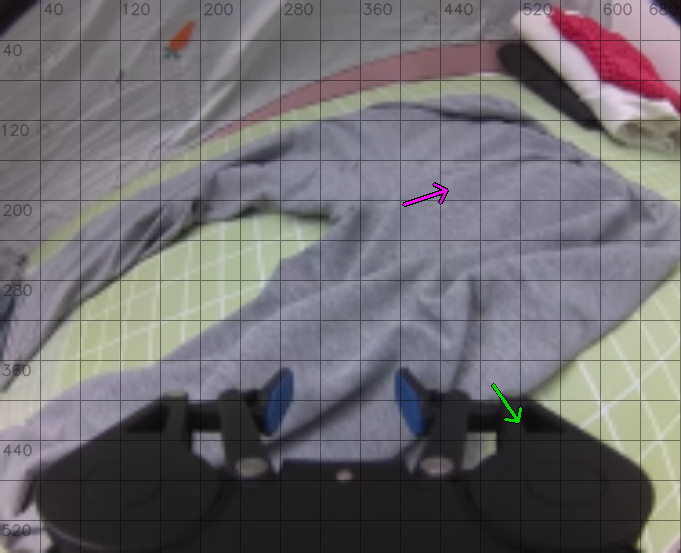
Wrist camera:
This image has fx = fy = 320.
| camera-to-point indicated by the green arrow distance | 7.0cm |
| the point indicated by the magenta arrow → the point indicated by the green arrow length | 22.2cm |
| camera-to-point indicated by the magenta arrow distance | 25.1cm |
